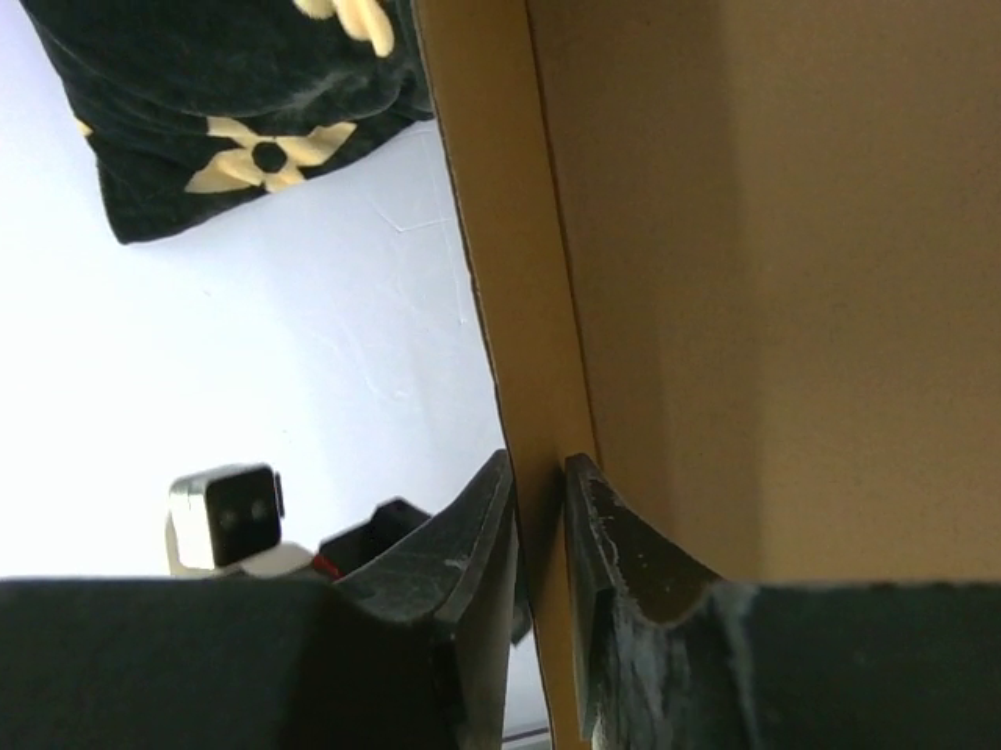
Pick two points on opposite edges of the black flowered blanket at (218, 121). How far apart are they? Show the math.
True size ≈ 26.4 cm
Endpoints: (77, 121), (415, 121)
Size in pixels = 415 - 77 = 338 px
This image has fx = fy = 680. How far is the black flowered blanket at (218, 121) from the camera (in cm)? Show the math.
Distance from the camera = focal length × true size / size in pixels = 680 × 26.4 / 338 = 53.1 cm
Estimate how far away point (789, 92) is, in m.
0.163
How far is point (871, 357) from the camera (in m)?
0.179
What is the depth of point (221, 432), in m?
0.672
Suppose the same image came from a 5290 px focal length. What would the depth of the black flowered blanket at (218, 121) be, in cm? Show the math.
Distance from the camera = focal length × true size / size in pixels = 5290 × 26.4 / 338 = 413.2 cm
